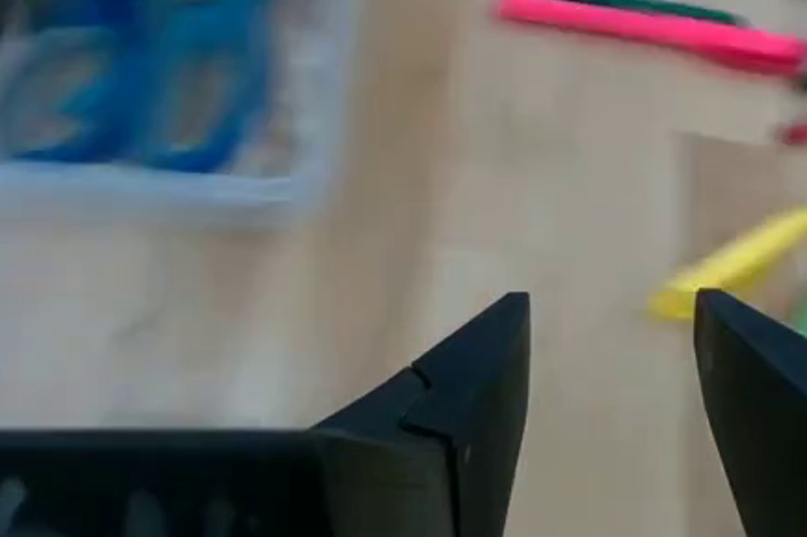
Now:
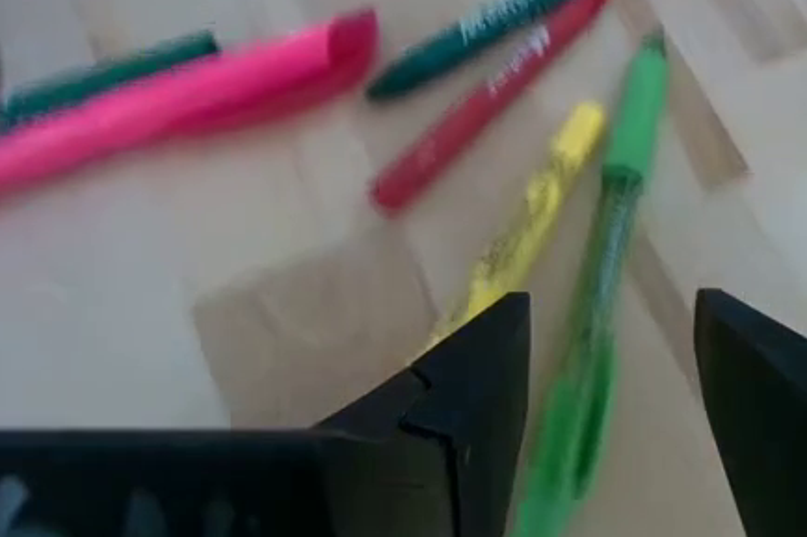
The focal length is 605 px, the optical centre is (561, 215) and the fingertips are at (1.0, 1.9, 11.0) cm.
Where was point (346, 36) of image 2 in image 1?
[796, 49]
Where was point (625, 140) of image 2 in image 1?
out of view
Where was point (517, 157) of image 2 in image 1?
out of view
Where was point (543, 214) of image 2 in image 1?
out of view
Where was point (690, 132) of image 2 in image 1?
out of view
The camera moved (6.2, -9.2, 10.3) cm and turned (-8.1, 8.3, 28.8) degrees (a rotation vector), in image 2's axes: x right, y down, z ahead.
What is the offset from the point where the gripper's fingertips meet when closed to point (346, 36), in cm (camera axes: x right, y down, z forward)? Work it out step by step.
Match in image 1: (796, 49)
Lens distortion: small
With the camera's turn undone = (796, 49) rotated by (8.1, -8.3, -28.8) degrees = (583, -112)
Parallax in x = 583 − 346 = 237 px
Pixels from centre = 583 − 561 = 22 px
Depth = (focal length × move right − pixels from centre × move ahead) / parallax = (605 × 6.2 − 22 × 10.3) / 237 = (3751 − 226.6) / 237 = 3524.4 / 237 = 14.9 cm
Right of the camera = (x − centre x) × depth / focal length = (346 − 561) × 14.9 / 605 = -5.3 cm
Down from the camera = (y − centre y) × depth / focal length = (36 − 215) × 14.9 / 605 = -4.4 cm
Offset = (right, down, depth) − fingertips = (-5.3, -4.4, 14.9) − (1.0, 1.9, 11.0) = (-6.3, -6.3, 3.9) cm
If I closed now, would that point be between the fingertips? no
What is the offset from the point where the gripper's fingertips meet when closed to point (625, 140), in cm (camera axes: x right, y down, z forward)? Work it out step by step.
Match in image 1: out of view, so can't triangulate
Depth by eye ≈ 14.7 cm
Right of the camera = (x − centre x) × depth / focal length = (625 − 561) × 14.7 / 605 = 1.6 cm
Down from the camera = (y − centre y) × depth / focal length = (140 − 215) × 14.7 / 605 = -1.8 cm
Offset = (right, down, depth) − fingertips = (1.6, -1.8, 14.7) − (1.0, 1.9, 11.0) = (0.6, -3.7, 3.7) cm
If I closed now, would that point be between the fingertips? no
